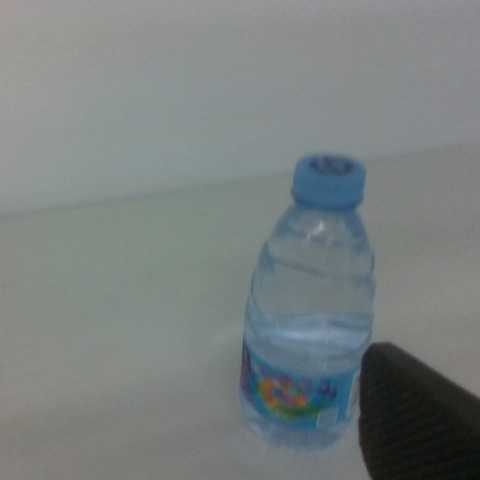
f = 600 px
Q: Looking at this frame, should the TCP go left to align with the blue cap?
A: no
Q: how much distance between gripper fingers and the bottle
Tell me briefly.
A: Around 187 mm, I'd say.
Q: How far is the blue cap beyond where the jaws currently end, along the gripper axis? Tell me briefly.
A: 155 mm more.
